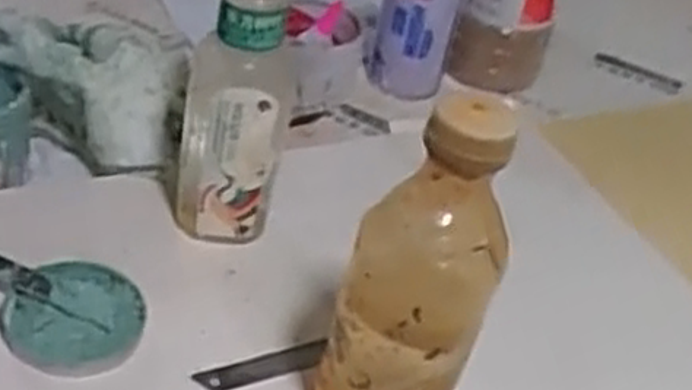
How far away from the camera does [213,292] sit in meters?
0.667

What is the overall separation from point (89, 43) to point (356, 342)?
32.9 cm

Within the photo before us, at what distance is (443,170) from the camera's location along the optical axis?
499 millimetres

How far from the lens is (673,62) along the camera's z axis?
3.889 ft

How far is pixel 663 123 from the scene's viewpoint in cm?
92.2

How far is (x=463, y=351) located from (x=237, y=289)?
18.7 centimetres

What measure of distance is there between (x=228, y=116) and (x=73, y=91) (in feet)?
0.450

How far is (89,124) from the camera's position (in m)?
0.734

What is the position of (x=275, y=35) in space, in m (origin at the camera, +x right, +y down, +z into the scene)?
(-0.042, -0.094, 0.635)

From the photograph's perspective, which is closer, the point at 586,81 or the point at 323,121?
the point at 323,121

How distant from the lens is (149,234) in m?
0.697

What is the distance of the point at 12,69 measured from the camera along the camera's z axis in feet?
2.418

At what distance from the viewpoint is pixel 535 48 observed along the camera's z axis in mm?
950

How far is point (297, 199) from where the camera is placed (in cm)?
79.5

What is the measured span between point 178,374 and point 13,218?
6.61 inches

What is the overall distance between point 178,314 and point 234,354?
44mm

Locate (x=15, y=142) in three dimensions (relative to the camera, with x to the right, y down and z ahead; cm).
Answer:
(-22.3, -3.6, 70.4)

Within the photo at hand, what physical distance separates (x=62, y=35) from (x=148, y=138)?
0.104 m

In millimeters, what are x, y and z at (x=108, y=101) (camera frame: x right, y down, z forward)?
(-165, -65, 735)
